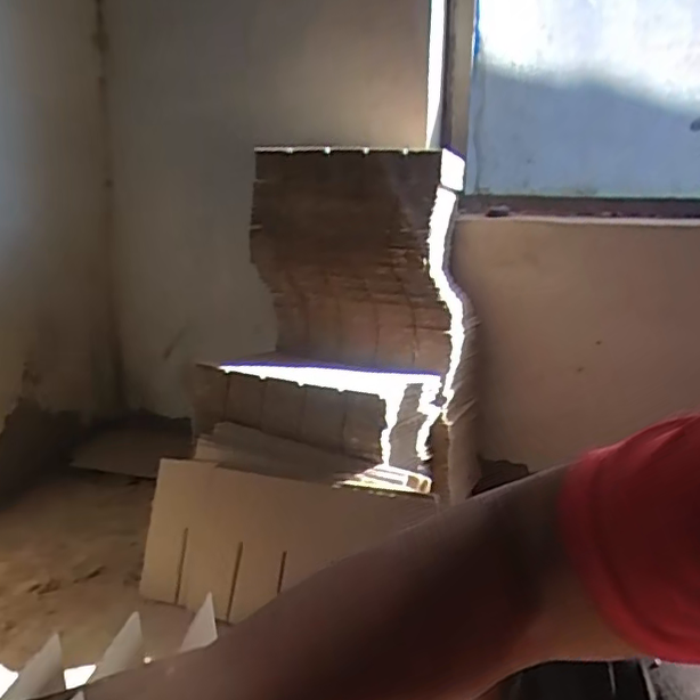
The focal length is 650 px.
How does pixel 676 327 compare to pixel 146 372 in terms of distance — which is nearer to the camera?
pixel 676 327

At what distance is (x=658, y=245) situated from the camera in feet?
3.364

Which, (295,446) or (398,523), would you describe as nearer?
(398,523)

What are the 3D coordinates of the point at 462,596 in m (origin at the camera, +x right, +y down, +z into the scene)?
(0.045, 0.099, 0.264)

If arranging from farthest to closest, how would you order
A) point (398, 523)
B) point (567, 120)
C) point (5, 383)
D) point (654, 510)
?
point (5, 383) > point (567, 120) > point (398, 523) > point (654, 510)

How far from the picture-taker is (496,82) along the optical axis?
1119mm

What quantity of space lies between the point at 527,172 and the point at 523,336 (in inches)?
11.17

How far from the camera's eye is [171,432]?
3.930ft

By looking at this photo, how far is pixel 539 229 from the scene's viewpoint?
1060mm

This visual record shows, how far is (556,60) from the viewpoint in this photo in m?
1.071

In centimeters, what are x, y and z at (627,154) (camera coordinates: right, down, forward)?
(44.9, -31.6, 105.8)

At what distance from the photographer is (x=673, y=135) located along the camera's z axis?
3.381ft

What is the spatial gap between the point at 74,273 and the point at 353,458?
3.117ft

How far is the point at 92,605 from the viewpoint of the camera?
786 millimetres

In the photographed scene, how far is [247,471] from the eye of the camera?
2.597 ft

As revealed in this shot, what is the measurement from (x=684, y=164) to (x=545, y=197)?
21.3 centimetres

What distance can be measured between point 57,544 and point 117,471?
0.649 feet

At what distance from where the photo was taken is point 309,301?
3.186 feet

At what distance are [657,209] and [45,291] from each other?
118.0 cm

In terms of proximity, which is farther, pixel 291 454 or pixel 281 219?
pixel 281 219

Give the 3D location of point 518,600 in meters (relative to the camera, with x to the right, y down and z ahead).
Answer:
(0.069, 0.102, 0.267)

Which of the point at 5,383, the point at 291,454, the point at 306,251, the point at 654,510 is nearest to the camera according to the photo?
the point at 654,510

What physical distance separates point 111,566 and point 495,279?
717 millimetres
